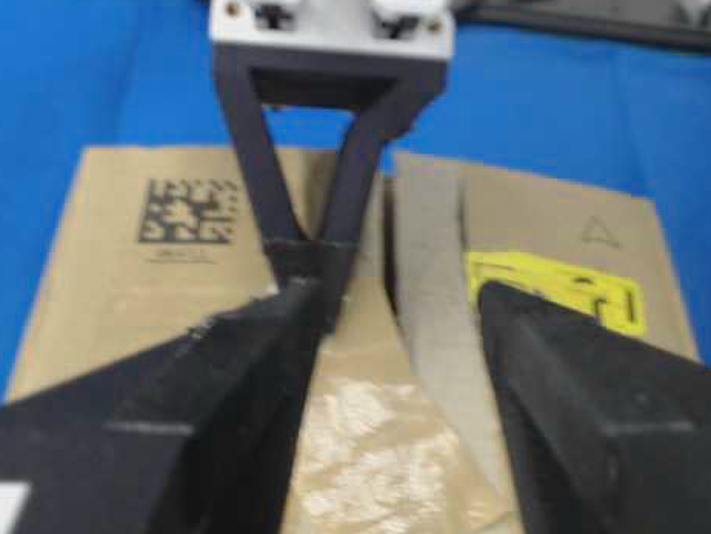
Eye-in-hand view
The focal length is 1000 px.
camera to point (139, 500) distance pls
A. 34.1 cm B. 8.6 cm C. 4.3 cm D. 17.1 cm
B
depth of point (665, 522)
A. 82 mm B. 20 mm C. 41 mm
A
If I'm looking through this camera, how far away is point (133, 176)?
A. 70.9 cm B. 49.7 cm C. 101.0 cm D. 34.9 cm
D
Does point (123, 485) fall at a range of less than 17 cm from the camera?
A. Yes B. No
A
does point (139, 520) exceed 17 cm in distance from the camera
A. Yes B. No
B
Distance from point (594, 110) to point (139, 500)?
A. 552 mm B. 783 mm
A
